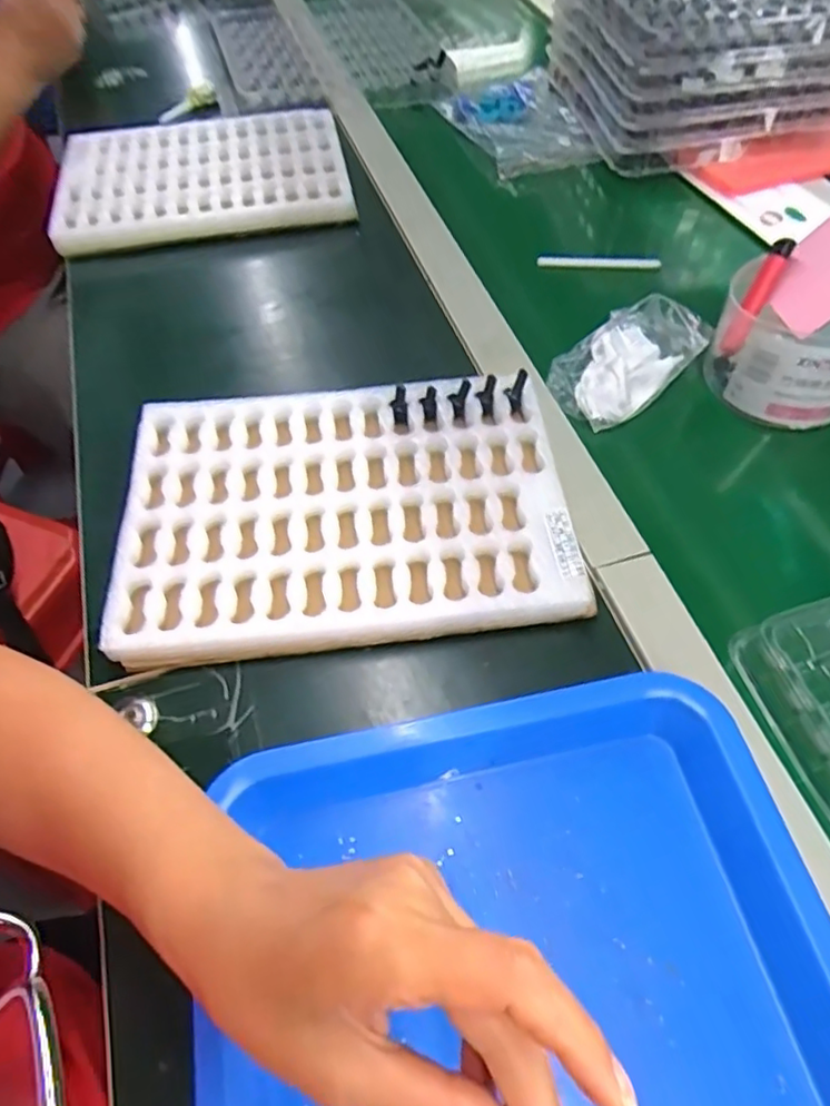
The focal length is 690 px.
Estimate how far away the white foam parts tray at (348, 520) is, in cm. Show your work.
Opposite edges: (101, 626), (592, 583)
Real span ~ 31.7 cm
Span in the image = sqrt((592 - 101)**2 + (626 - 583)**2) = 493 px
Depth = focal length * real span / span in the image = 690 * 31.7 / 493 = 44.4 cm
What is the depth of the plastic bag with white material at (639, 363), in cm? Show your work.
Opposite edges: (564, 412), (690, 310)
Real span ~ 12.2 cm
Span in the image = sqrt((690 - 564)**2 + (412 - 310)**2) = 162 px
Depth = focal length * real span / span in the image = 690 * 12.2 / 162 = 52.0 cm
